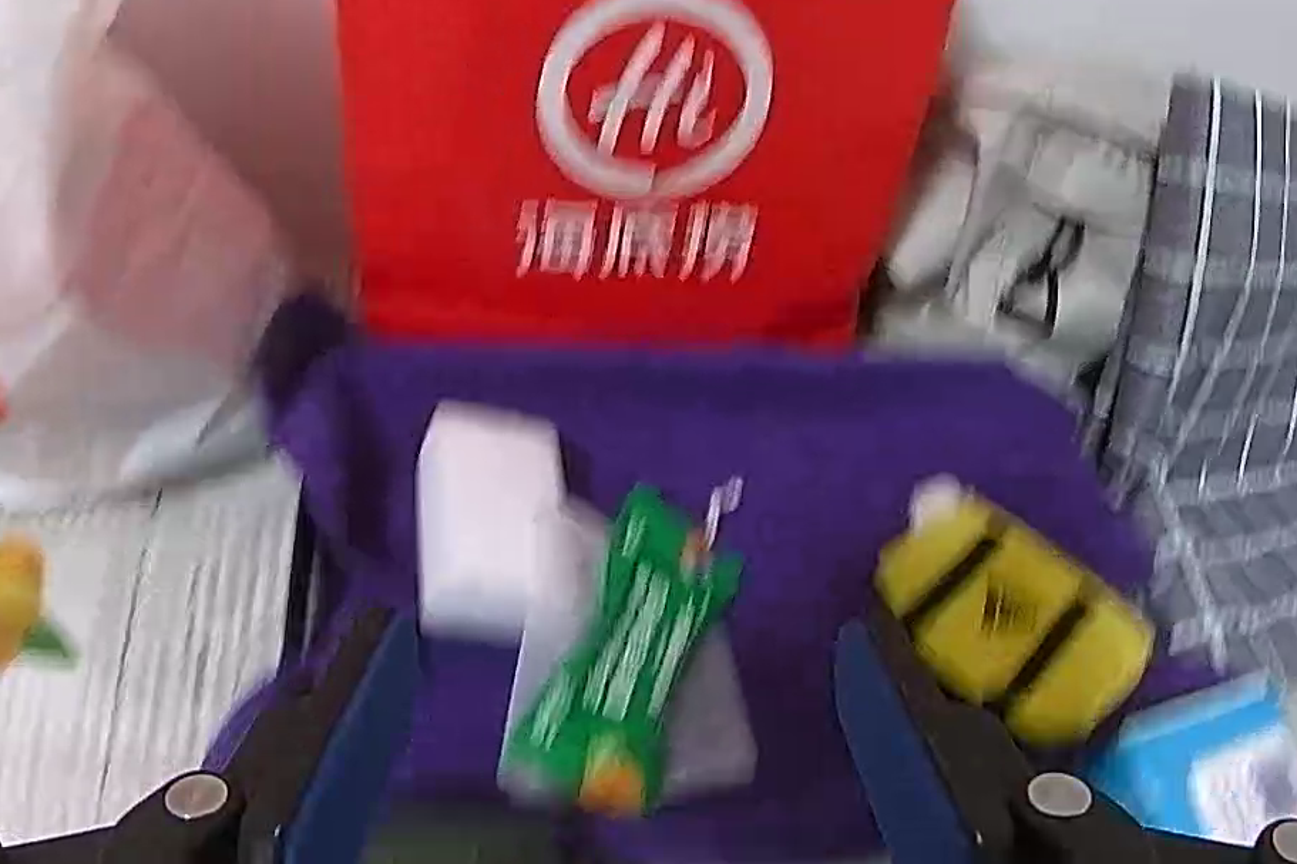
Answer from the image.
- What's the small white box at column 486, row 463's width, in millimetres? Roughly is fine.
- 43 millimeters
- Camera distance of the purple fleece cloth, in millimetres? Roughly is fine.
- 399 millimeters
